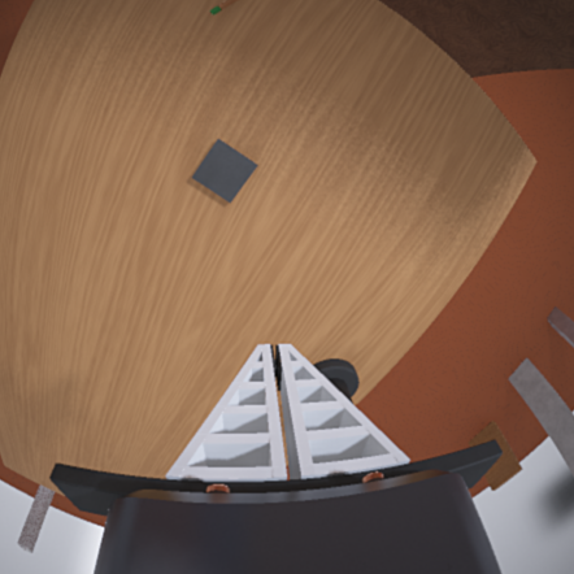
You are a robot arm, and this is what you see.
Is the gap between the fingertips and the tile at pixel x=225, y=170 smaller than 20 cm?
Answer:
No
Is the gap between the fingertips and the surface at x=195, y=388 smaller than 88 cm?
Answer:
Yes
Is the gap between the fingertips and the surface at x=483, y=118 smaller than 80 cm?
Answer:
Yes
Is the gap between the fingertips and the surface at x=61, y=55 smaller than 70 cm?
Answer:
Yes
